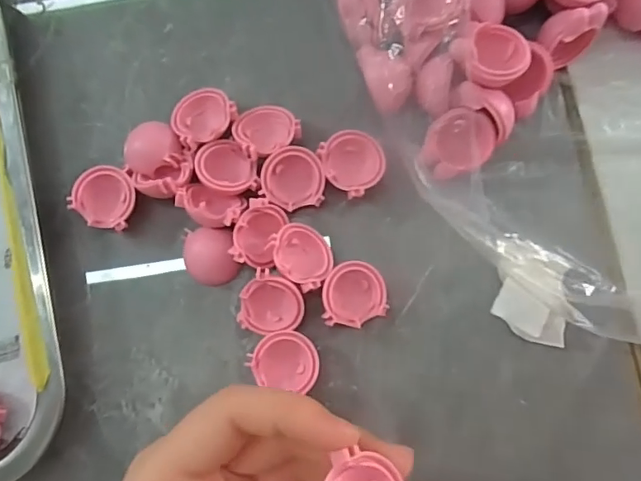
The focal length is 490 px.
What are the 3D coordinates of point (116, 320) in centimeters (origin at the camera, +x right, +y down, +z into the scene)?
(-9.9, 3.9, 23.6)

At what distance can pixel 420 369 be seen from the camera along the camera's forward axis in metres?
0.233

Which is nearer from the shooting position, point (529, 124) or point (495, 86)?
point (495, 86)

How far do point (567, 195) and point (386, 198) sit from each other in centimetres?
8.8

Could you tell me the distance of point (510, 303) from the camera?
0.750 feet

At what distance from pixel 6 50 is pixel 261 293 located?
0.174m

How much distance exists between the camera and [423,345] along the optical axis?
23.5cm

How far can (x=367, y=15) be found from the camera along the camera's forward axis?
0.232m

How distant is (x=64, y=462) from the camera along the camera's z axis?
22.8 centimetres

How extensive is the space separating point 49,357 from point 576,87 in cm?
28.2

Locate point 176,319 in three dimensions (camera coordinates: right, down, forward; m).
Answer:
(-0.071, 0.039, 0.239)

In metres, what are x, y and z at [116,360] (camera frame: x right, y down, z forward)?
(-0.098, 0.058, 0.233)

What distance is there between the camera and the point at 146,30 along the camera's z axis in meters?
0.259

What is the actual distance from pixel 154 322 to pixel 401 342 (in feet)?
0.391

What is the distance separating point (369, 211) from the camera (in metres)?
0.247

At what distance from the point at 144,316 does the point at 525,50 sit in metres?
0.214

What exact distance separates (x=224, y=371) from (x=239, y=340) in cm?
1.6

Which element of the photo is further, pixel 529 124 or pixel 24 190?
pixel 529 124

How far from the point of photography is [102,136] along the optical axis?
9.80 inches

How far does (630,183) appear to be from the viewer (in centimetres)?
24.4

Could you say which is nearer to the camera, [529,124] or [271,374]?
[271,374]
